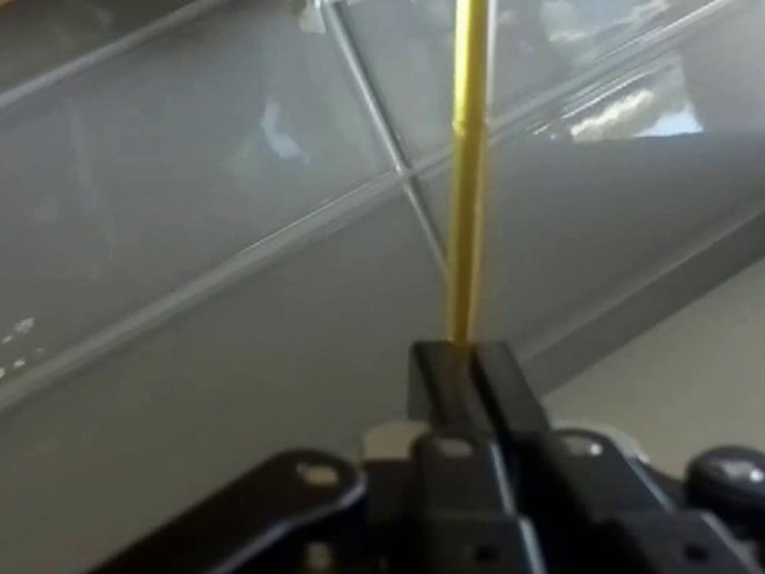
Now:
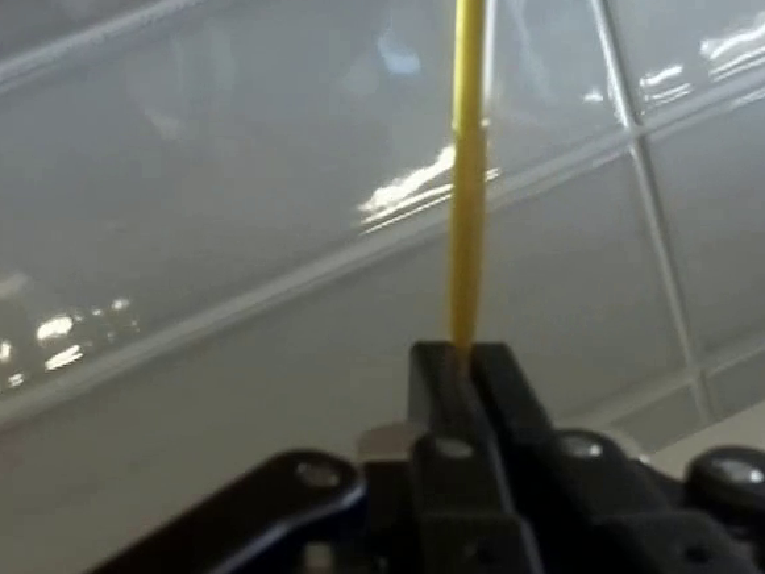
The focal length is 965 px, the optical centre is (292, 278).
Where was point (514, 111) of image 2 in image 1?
[300, 167]
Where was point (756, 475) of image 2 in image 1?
on the gripper
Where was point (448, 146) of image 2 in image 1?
[248, 200]
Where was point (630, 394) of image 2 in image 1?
hidden
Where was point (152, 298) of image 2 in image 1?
[3, 352]
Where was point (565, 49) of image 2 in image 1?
[336, 112]
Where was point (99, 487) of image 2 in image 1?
out of view
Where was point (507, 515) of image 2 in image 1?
on the gripper
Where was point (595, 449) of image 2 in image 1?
on the gripper
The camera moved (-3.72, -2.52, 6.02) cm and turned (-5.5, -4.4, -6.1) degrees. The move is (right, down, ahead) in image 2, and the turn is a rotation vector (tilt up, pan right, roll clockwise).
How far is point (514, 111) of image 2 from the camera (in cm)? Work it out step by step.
In image 1: (300, 167)
Lens distortion: small
With the camera's turn undone = (300, 167) rotated by (5.5, 4.4, 6.1) degrees = (392, 77)
Disparity in x = 392 - 514 = -122 px
Pixels from centre = 392 - 292 = 100 px
Depth = (focal length * move right - pixels from centre * move ahead) / disparity = (965 * (-3.72) - 100 * 6.02) / (-122) = (-3589.8 - 602) / (-122) = -4191.8 / (-122) = 34.4 cm
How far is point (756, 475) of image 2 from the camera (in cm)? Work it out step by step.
In image 1: it moves with the camera, so can't triangulate
Depth: about 11.7 cm
